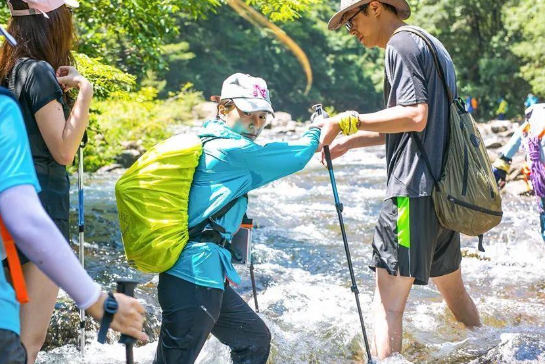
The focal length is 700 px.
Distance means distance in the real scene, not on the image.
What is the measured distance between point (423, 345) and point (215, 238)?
2.05m

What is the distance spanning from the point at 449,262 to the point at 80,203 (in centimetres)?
228

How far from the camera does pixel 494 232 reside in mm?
9648

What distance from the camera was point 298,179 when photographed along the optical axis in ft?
54.7

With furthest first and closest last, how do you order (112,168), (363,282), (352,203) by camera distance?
(112,168), (352,203), (363,282)

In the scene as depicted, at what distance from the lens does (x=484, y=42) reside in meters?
41.8

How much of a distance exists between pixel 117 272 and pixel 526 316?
13.3ft

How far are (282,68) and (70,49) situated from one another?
170 feet

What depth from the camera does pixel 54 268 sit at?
6.12ft

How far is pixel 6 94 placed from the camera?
1870 millimetres

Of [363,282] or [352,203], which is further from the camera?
[352,203]

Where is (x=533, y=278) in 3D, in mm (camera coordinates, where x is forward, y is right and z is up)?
(7098, 2609, -967)

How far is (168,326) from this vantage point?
11.3 feet

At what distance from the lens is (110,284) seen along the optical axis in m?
6.86

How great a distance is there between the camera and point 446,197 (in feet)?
12.7

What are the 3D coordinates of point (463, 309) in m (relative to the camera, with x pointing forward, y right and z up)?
(4.62, 1.24, -0.83)

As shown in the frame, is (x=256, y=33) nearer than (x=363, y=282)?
No

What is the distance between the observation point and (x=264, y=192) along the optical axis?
14.8 metres

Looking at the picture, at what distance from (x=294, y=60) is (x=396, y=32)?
49.6 metres

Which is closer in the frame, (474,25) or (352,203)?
(352,203)

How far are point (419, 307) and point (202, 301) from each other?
298 cm

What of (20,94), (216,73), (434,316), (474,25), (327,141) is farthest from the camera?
(216,73)

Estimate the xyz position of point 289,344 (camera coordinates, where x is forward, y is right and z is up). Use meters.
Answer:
(4.85, 0.12, -1.12)
